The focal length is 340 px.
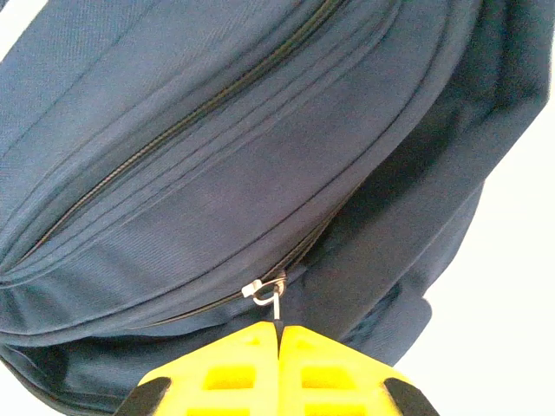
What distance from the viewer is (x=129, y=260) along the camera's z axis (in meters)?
0.106

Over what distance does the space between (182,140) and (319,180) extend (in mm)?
43

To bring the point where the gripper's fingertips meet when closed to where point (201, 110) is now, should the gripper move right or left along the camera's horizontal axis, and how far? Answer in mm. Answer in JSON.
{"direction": "left", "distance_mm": 21}

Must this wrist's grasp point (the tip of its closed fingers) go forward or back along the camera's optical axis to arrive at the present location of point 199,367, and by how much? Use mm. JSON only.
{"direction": "back", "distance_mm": 25}

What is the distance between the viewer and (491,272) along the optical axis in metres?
0.157

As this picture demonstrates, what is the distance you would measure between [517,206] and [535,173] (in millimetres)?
16

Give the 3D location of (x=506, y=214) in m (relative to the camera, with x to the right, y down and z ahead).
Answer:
(0.103, 0.002, 0.153)

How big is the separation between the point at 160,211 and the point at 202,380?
2.03 inches

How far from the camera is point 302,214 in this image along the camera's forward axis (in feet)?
0.359

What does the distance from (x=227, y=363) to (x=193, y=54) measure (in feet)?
0.240

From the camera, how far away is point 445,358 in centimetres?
16.6

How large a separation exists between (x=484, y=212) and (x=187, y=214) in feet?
0.438

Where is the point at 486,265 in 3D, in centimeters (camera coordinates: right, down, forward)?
(9.7, 2.6, 15.7)

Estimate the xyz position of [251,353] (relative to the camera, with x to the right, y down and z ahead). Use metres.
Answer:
(-0.006, 0.031, 0.073)

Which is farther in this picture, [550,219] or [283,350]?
[550,219]

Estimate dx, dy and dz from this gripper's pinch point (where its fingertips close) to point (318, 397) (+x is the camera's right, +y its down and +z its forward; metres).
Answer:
(0.007, -0.003, -0.035)

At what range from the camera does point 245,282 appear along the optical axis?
11.4 centimetres

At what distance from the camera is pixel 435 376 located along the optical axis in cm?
16.8

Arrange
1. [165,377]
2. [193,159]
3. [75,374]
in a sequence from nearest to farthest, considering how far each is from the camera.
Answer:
[165,377] < [193,159] < [75,374]

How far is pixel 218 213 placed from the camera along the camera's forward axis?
104 millimetres

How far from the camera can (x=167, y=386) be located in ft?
0.199

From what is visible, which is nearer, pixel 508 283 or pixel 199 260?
pixel 199 260

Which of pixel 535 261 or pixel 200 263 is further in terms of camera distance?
pixel 535 261

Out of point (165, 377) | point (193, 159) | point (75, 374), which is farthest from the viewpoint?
point (75, 374)

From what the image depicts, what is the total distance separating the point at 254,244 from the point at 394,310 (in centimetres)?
9.1

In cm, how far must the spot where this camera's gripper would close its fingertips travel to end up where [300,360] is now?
2.4

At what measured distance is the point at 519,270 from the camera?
153 millimetres
